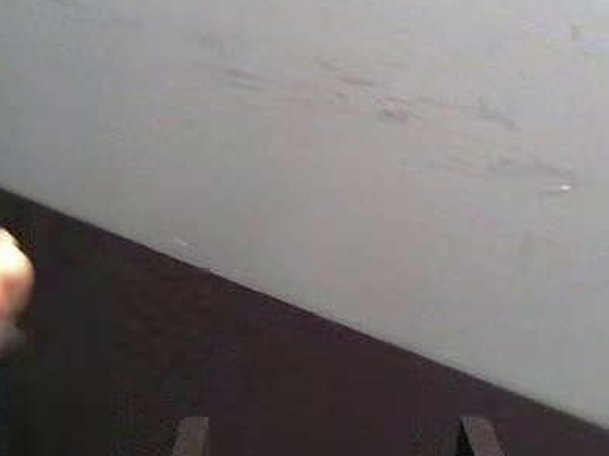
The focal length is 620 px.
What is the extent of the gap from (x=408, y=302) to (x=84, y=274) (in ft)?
0.784

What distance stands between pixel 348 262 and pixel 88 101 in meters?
0.247

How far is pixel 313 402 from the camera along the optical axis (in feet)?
1.245

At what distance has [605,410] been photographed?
1.380 feet

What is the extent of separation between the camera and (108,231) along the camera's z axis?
51.2 centimetres

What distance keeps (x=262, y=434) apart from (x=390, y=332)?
151mm

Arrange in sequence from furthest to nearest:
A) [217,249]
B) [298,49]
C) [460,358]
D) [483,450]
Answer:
[217,249]
[460,358]
[298,49]
[483,450]

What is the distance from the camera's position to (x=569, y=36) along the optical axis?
1.162 feet

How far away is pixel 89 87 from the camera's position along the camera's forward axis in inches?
19.40

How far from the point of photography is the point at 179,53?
453mm

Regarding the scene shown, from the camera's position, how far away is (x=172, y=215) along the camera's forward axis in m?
0.504

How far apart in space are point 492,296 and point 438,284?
0.125 feet

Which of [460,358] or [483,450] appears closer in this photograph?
[483,450]

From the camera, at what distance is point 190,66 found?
0.453m

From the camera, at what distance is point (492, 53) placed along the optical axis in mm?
373

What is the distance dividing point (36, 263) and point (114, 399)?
0.150 m

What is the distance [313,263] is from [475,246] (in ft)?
0.402

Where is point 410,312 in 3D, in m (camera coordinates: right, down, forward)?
(0.078, 0.063, 0.452)

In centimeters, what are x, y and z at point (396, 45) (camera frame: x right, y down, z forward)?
(5.9, -11.6, 39.3)

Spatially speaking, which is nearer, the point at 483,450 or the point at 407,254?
the point at 483,450

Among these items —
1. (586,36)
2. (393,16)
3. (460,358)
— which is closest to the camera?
(586,36)

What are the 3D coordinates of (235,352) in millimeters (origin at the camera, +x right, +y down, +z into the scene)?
(-46, 83, 407)
